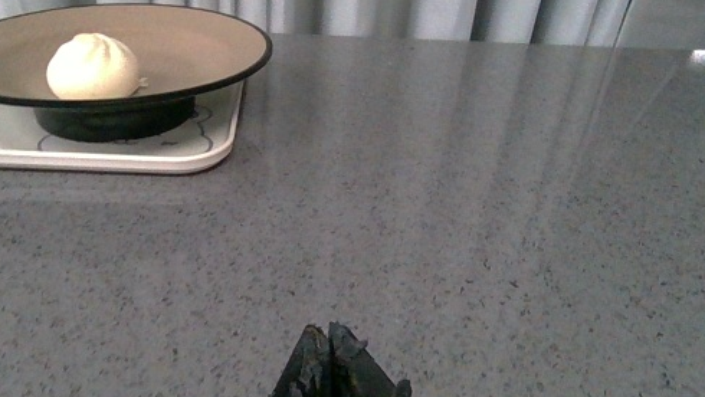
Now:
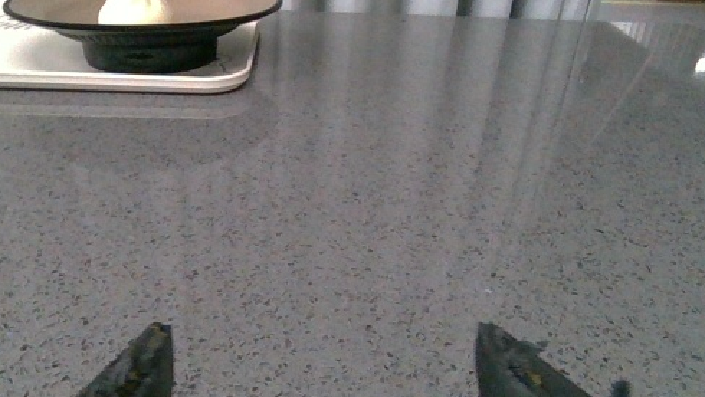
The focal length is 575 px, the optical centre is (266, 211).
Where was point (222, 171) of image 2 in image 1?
[196, 320]
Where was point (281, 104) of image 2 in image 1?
[272, 189]
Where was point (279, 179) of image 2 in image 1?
[271, 333]
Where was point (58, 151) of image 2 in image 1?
out of view
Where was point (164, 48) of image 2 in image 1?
[129, 111]
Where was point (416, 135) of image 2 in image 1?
[443, 244]
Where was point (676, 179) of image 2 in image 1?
out of view
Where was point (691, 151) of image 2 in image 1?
out of view
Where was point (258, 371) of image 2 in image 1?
out of view
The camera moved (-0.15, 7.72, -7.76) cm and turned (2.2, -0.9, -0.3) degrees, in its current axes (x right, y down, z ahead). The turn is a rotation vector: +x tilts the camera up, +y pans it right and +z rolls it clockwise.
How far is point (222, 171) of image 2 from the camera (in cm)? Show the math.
Same point in image 1: (196, 320)
Lens distortion: small
With the camera's turn undone = (196, 320) rotated by (-2.2, 0.9, 0.3) degrees = (204, 342)
Disparity in y = 342 - 171 = 171 px
Pixels from centre = 342 - 211 = 131 px
Depth = (focal length · move down - pixels from centre · move ahead) / disparity = (575 · 7.72 - 131 · (-7.76)) / 171 = (4439 - (-1016.56)) / 171 = 5455.56 / 171 = 31.9 cm
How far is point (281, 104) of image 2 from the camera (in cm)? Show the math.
Same point in image 1: (272, 189)
Lens distortion: small
With the camera's turn undone = (272, 189) rotated by (-2.2, 0.9, 0.3) degrees = (281, 211)
Disparity in y = 211 - 104 = 107 px
Pixels from centre = 211 - 211 = 0 px
Depth = (focal length · move down - pixels from centre · move ahead) / disparity = (575 · 7.72 - 0 · (-7.76)) / 107 = (4439 - 0) / 107 = 4439 / 107 = 41.5 cm
